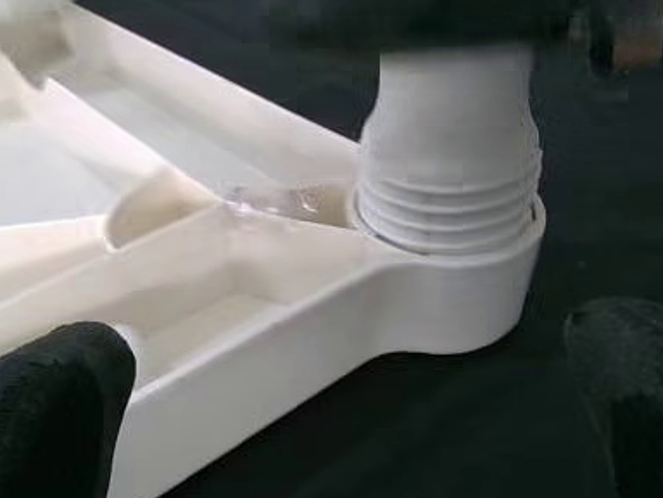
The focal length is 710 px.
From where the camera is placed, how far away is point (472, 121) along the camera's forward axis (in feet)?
0.554

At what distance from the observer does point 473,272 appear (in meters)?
0.189

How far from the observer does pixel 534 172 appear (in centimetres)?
18.9

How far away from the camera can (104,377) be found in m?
0.083

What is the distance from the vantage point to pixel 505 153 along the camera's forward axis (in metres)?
0.177

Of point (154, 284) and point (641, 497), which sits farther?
point (154, 284)

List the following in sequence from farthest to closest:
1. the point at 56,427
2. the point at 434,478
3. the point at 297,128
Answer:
the point at 297,128 > the point at 434,478 > the point at 56,427

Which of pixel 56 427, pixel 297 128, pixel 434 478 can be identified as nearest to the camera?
pixel 56 427

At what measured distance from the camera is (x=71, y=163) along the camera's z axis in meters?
0.296

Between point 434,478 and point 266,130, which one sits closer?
point 434,478

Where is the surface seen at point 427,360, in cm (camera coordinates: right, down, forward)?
(2.8, 3.3, 20.6)

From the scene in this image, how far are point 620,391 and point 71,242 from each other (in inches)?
6.54

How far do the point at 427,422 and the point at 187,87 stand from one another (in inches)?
7.40

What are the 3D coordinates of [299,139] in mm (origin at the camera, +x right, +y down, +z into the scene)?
(-12, -38, 249)

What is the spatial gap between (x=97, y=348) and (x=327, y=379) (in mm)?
115

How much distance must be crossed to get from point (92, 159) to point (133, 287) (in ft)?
0.374

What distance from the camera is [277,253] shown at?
8.28 inches

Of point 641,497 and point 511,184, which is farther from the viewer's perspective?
point 511,184

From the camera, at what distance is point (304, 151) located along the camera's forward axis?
24.9 cm

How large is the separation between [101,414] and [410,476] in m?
0.110

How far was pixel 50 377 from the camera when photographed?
0.075m

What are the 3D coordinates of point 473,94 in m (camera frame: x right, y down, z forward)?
(0.032, -0.035, 0.164)
